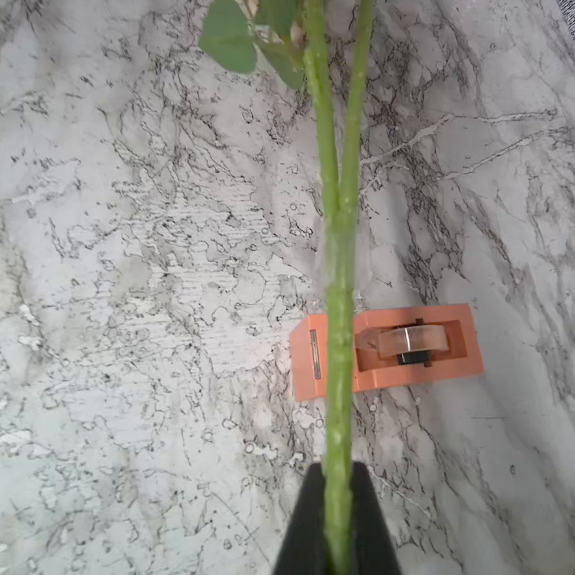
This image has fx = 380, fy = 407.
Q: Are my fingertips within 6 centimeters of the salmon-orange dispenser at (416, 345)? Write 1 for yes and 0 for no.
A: 0
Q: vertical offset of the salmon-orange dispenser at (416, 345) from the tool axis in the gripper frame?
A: down 5.2 centimeters
